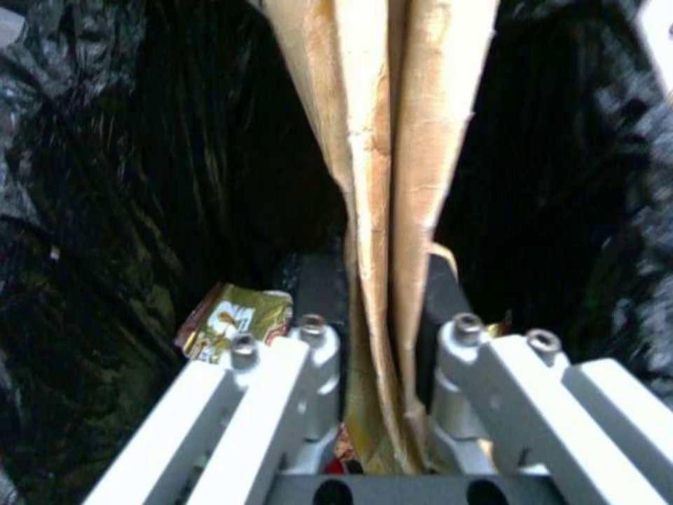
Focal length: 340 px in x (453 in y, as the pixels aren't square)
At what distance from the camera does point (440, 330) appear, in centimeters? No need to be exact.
It's roughly 9cm from the lens.
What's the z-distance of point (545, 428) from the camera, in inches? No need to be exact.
Maybe 2in.
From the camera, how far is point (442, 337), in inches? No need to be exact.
I'd say 3in.
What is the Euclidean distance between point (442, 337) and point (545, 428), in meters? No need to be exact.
Best guess: 0.03m.
